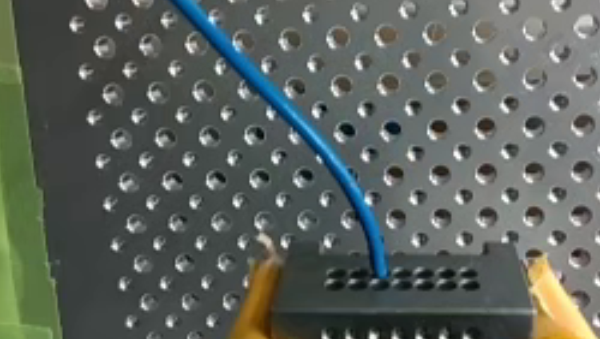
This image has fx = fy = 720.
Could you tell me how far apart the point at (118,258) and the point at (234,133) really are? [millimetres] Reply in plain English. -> The distance separating the point at (118,258) and the point at (234,133) is roughly 85 millimetres.
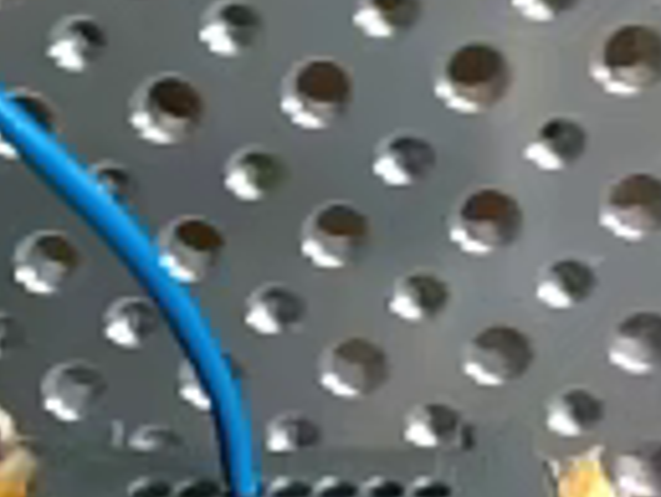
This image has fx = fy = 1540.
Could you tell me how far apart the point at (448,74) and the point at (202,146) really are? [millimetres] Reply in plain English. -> The distance separating the point at (448,74) and the point at (202,146) is roughly 34 millimetres.
